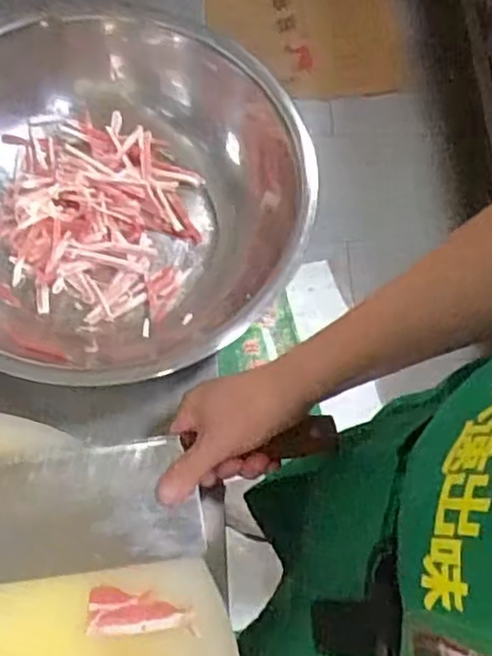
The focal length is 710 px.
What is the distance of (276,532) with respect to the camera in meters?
0.729

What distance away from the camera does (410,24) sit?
159.9 cm

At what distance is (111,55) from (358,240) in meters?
1.287

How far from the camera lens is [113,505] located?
536mm

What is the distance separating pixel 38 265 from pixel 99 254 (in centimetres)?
5.9

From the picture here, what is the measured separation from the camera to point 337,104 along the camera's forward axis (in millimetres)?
1864

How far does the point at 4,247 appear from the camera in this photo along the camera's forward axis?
68.9 cm

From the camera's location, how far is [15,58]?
0.671m

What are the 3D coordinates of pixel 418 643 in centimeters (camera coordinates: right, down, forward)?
(8.0, 14.6, 32.4)

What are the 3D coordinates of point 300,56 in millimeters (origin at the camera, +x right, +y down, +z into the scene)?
(143, -729, 1975)

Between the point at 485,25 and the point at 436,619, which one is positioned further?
the point at 485,25

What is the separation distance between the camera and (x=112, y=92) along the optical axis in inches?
28.36

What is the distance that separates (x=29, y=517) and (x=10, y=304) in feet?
0.731

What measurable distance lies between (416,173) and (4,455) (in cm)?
165.7

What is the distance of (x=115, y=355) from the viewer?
2.088 ft

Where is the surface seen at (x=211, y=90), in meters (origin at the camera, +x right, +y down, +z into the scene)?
(-0.037, -0.243, 0.747)

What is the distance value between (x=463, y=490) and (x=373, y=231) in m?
1.618

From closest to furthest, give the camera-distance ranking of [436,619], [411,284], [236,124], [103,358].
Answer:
1. [436,619]
2. [411,284]
3. [103,358]
4. [236,124]

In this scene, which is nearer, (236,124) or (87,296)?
(87,296)

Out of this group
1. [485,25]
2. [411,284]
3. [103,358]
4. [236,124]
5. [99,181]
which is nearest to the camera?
[411,284]

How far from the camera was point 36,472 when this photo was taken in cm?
54.1

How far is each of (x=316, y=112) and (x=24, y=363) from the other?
1435 millimetres
